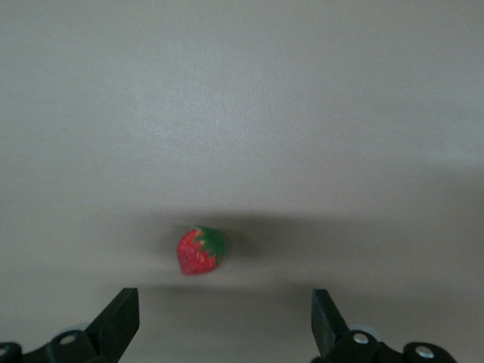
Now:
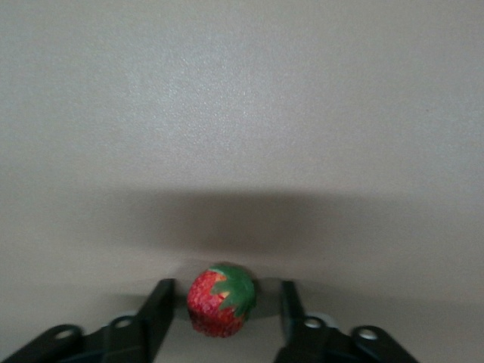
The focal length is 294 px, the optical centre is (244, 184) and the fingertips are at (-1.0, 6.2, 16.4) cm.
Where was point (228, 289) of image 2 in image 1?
[203, 240]
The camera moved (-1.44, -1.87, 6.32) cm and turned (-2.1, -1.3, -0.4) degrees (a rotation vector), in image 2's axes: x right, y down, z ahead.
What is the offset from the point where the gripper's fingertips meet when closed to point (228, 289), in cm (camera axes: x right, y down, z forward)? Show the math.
Same point in image 1: (203, 240)
Lens distortion: small
With the camera's turn undone = (203, 240) rotated by (2.1, 1.3, 0.4) degrees = (210, 228)
Disparity in y = 228 - 289 = -61 px
Pixels from centre = 228 - 184 = 44 px
Depth = (focal length * move down - pixels from centre * move ahead) / disparity = (294 * (-1.87) - 44 * 6.32) / (-61) = (-549.78 - 278.08) / (-61) = -827.86 / (-61) = 13.6 cm
Right of the camera = (x - centre x) * depth / focal length = (228 - 244) * 13.6 / 294 = -0.7 cm
Down from the camera = (y - centre y) * depth / focal length = (289 - 184) * 13.6 / 294 = 4.9 cm
Offset = (right, down, depth) - fingertips = (-0.7, 4.9, 13.6) - (-1.0, 6.2, 16.4) = (0.3, -1.3, -2.8) cm
Is that point where the fingertips would close? maybe
